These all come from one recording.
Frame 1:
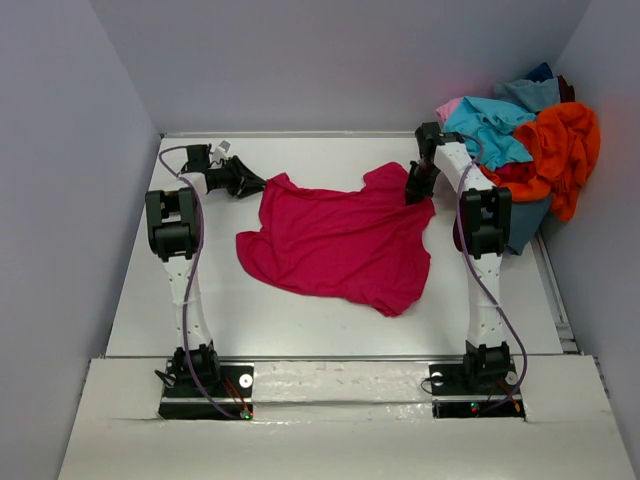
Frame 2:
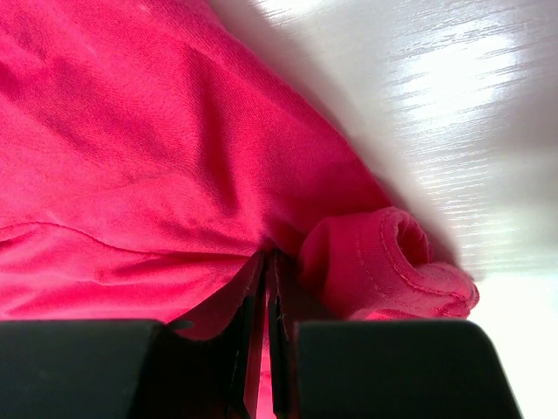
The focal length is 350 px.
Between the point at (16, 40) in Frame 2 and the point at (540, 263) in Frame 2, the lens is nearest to the point at (16, 40) in Frame 2.
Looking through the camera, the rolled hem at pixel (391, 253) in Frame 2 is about 0.105 m away.
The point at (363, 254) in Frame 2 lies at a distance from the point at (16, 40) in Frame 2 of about 0.122 m.
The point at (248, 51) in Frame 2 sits 0.095 m from the camera.
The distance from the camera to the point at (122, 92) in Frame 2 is 0.107 m.
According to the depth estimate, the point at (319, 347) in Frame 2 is 0.031 m from the camera.
